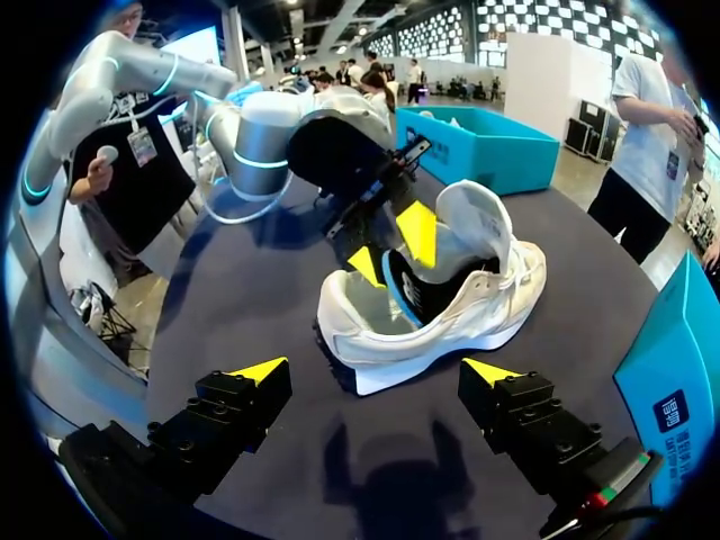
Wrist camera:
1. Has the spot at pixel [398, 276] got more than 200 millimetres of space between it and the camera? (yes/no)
no
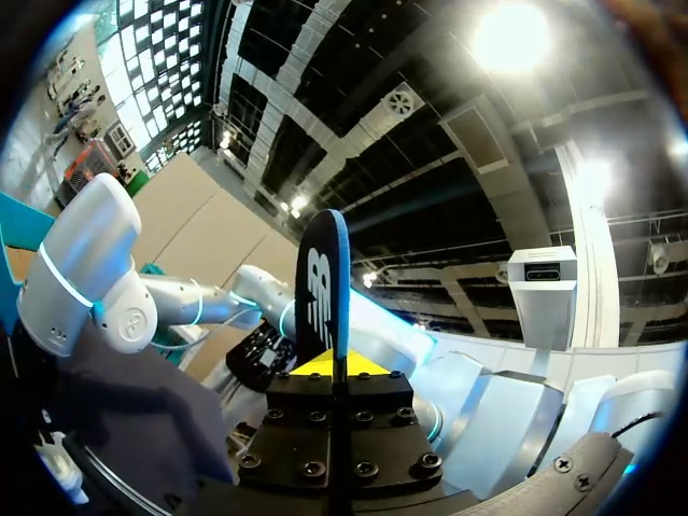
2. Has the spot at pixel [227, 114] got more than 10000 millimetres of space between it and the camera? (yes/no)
no
